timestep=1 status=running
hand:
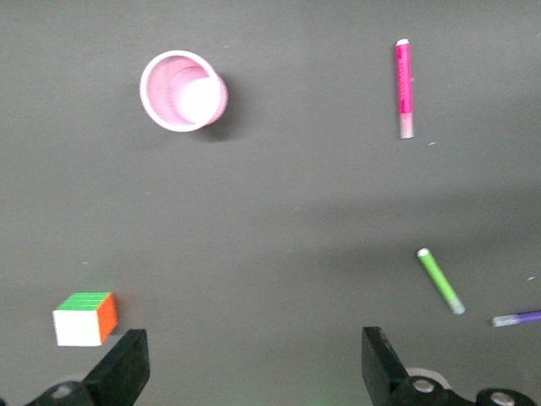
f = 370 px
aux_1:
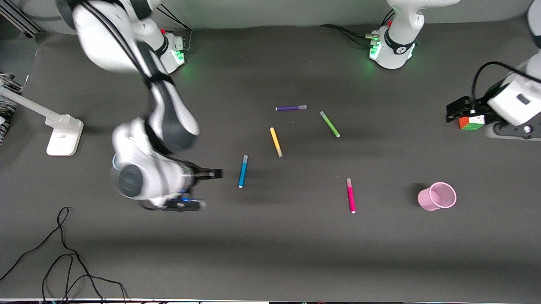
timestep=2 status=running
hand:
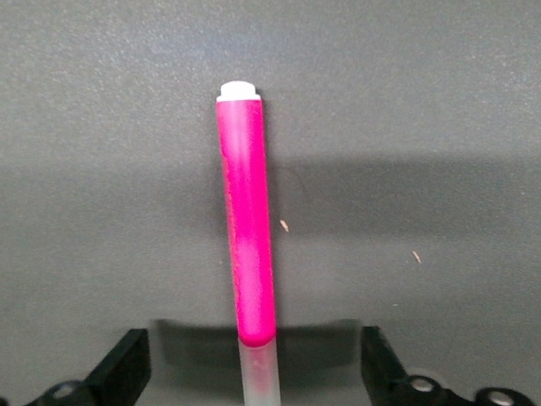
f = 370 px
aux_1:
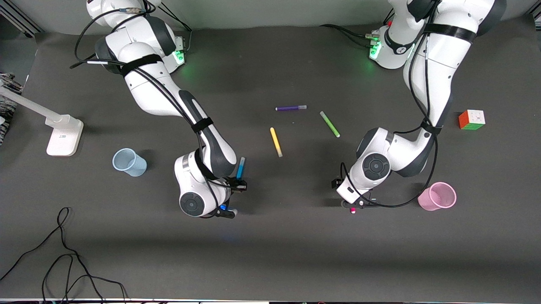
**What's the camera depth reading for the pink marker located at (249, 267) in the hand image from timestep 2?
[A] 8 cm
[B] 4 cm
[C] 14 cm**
[C] 14 cm

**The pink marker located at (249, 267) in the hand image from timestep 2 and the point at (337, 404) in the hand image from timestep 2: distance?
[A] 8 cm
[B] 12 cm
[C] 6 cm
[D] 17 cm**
[A] 8 cm

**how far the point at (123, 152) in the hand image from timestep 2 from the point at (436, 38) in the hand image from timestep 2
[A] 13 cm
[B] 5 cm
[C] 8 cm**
[A] 13 cm

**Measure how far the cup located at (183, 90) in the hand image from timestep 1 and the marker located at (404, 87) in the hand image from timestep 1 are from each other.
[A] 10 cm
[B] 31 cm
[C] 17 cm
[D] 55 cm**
[B] 31 cm

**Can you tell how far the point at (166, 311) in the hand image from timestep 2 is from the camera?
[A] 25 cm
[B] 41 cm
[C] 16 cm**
[C] 16 cm

